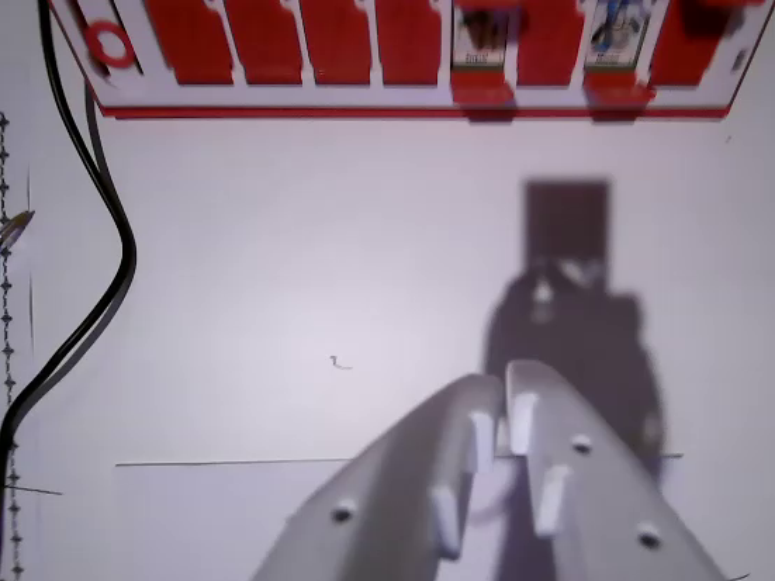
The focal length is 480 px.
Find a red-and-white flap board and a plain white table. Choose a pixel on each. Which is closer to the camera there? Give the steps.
Red-and-white flap board: at (407, 56), depth ≈ 22.3 cm
Plain white table: at (280, 282), depth ≈ 25.0 cm
Comparison: 22.3 < 25.0
Closer: red-and-white flap board
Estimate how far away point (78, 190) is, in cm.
24.3
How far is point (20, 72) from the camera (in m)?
0.238
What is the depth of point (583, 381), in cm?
26.0
